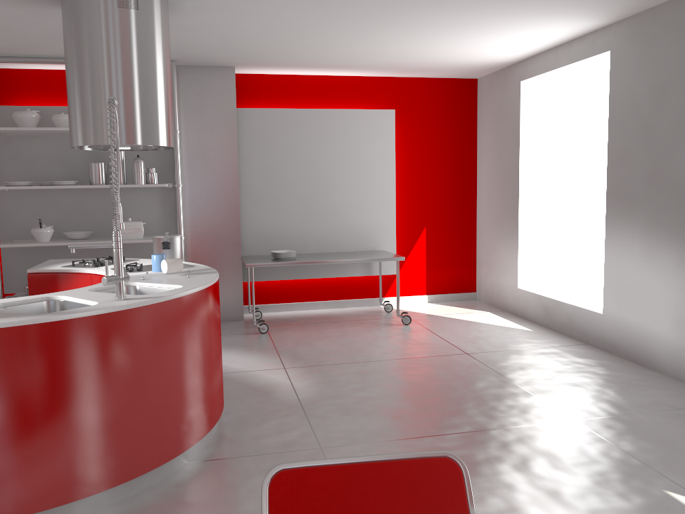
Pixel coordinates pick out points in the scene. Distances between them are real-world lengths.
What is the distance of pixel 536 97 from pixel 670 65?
2.07 m

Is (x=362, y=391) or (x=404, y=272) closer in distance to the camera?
(x=362, y=391)

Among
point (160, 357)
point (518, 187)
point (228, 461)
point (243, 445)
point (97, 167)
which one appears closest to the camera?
point (160, 357)

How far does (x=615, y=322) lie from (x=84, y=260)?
4010mm

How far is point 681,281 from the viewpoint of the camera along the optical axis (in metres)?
4.20

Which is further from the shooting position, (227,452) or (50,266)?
(50,266)

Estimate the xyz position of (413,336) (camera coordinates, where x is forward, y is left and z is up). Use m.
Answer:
(5.64, -0.65, -0.73)

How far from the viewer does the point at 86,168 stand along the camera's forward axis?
19.7ft

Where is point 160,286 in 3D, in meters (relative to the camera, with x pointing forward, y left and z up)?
(3.24, 0.97, -0.15)

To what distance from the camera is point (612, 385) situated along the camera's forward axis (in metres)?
4.18

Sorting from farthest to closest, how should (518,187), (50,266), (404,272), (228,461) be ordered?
(404,272) > (518,187) > (50,266) > (228,461)

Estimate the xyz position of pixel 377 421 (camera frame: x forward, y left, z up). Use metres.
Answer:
(3.61, -0.20, -0.97)

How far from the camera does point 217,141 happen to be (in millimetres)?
6191

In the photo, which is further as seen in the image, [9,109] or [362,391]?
[9,109]

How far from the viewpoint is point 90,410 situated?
2561 mm

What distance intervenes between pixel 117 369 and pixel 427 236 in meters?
5.01

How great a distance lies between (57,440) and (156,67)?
2.33 metres

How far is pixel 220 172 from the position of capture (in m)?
6.23

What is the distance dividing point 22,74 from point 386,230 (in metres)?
4.03

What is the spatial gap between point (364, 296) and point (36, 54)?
409 centimetres

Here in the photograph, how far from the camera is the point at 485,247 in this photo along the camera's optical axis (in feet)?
23.3

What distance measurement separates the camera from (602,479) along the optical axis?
9.37ft

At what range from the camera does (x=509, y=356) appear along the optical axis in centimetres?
493
